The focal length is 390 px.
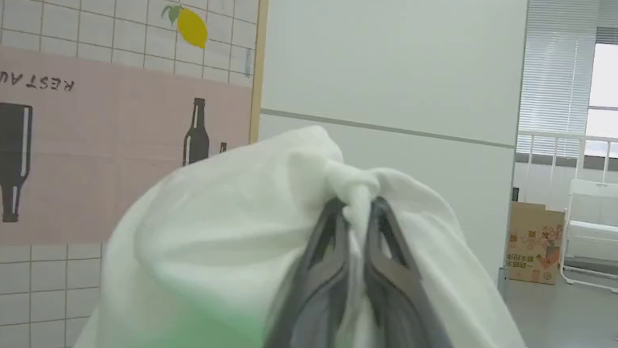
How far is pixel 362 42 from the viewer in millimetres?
1261

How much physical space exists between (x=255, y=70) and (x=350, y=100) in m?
0.507

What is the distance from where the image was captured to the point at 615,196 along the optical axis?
9.652 ft

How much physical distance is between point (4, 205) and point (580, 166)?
3.977m

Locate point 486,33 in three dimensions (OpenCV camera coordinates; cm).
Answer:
(61.0, -48.8, 131.4)

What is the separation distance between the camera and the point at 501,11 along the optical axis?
129.2cm

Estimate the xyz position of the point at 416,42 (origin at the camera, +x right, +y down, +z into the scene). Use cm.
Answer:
(35.9, -44.4, 129.7)

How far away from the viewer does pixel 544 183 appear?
11.372 feet

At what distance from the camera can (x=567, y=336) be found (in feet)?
6.019

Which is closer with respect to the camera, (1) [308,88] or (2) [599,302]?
(1) [308,88]

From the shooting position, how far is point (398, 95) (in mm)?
1304

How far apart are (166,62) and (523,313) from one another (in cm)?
224.1

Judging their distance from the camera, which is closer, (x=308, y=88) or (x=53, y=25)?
(x=53, y=25)

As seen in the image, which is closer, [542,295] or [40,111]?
[40,111]

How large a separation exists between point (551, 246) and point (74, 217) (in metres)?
2.958

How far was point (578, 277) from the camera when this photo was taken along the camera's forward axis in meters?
2.833

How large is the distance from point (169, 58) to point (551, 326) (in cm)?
220.1

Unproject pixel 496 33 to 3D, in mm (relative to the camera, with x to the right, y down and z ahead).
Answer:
(643, -486, 1305)

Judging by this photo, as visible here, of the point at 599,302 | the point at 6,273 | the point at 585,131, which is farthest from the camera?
the point at 585,131

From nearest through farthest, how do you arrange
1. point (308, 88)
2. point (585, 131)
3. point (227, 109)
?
point (227, 109), point (308, 88), point (585, 131)

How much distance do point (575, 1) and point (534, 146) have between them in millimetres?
1331

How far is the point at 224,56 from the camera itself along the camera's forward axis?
78.4 centimetres

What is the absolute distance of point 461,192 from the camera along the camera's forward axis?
1.459 metres
